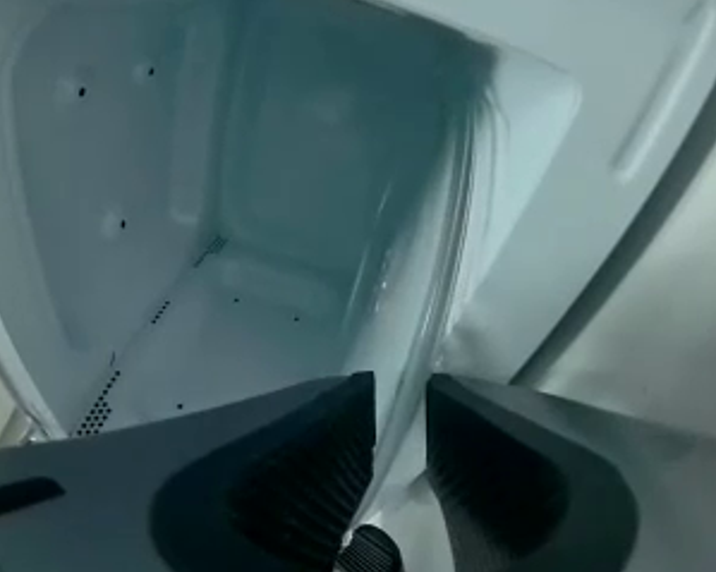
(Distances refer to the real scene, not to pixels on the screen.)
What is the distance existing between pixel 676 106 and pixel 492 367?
3.42 inches

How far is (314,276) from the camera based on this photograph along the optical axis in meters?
0.41

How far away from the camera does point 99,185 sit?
20.7cm

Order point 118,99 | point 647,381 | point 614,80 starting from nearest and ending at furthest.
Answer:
point 614,80, point 647,381, point 118,99

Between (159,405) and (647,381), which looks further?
(159,405)

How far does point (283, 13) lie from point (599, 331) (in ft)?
1.02

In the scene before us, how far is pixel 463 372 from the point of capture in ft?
0.39

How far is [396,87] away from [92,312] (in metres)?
0.29

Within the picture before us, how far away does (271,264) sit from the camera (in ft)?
1.34

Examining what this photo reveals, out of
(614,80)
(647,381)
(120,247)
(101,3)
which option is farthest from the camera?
(120,247)

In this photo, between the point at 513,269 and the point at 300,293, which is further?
the point at 300,293

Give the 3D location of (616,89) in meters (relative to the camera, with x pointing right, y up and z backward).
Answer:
(0.050, 0.036, -0.052)

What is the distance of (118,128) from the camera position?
0.20m

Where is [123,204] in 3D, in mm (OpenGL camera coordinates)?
(-175, 53, -244)

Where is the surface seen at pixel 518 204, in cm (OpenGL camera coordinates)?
(3.6, 1.8, -7.5)

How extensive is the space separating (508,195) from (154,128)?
0.27m

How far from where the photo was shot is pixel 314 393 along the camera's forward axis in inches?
3.81

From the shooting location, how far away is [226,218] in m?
0.39

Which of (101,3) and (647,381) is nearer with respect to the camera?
(647,381)

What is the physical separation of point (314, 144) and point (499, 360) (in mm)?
278

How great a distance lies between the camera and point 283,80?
282mm

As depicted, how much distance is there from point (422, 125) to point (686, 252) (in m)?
0.26

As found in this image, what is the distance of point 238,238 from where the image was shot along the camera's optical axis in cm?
40.2
